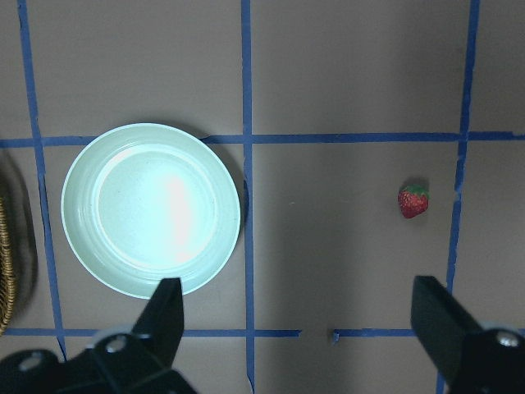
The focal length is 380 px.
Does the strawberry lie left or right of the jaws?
right
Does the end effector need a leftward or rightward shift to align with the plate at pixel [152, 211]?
left
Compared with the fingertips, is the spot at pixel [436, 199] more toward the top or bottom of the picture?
top
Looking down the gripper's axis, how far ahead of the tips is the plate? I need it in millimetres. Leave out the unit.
273
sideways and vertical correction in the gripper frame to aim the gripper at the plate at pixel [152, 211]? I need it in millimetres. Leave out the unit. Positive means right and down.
-151, 37
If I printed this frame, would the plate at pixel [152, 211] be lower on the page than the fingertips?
no
